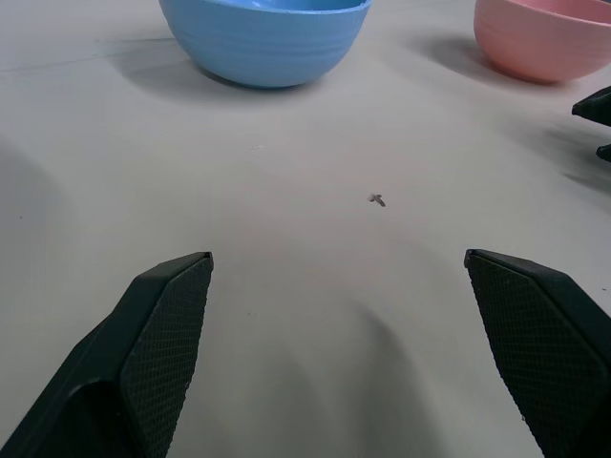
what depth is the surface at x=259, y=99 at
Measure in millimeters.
roughly 245 millimeters
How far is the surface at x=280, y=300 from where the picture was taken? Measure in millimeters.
roughly 136 millimeters
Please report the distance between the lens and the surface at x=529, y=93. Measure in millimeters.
roughly 320 millimeters
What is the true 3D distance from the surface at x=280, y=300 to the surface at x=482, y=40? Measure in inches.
roughly 12 inches
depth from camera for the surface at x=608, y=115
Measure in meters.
roughly 0.23 meters
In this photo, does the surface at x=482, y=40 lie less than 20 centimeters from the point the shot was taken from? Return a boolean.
false
